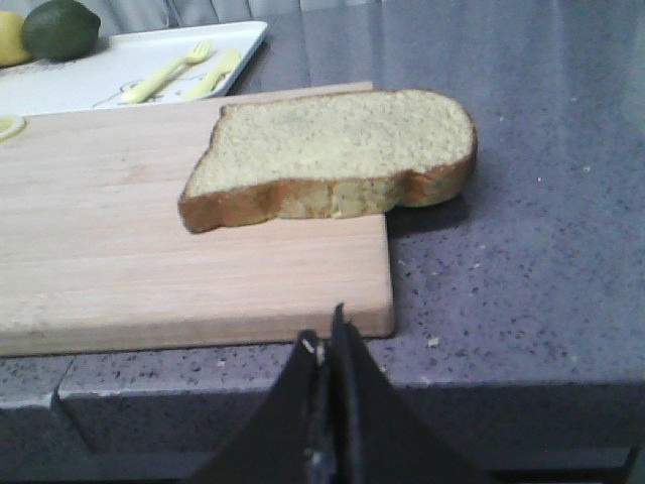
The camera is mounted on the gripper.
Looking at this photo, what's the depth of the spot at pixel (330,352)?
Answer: 99 mm.
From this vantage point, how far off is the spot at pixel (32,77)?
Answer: 558 mm.
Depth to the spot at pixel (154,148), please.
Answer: 319 mm.
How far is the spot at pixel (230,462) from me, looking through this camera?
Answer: 66 mm.
